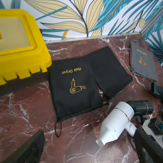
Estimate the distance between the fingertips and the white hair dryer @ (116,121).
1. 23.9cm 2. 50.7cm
1
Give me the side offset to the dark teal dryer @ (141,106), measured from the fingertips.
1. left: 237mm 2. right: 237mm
2
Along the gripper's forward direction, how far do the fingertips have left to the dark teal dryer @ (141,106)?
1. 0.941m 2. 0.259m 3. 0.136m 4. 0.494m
2
